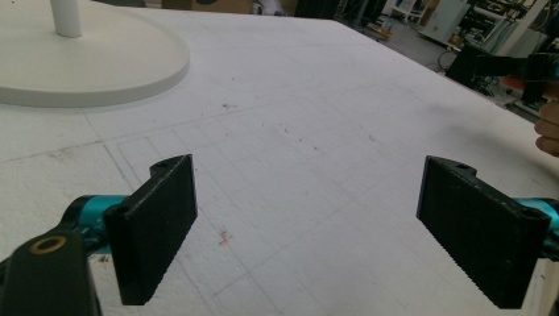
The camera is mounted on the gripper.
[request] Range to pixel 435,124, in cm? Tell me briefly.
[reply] Pixel 435,124 lies at roughly 37.8 centimetres from the camera.
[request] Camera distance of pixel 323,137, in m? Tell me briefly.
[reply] Seen from the camera, pixel 323,137 lies at a depth of 0.273 metres.
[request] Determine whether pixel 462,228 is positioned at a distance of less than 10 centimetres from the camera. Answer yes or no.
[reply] Yes
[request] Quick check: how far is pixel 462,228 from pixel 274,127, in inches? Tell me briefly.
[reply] Between pixel 462,228 and pixel 274,127, the distance is 7.8 inches.
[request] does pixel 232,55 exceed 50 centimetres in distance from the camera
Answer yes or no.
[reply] No
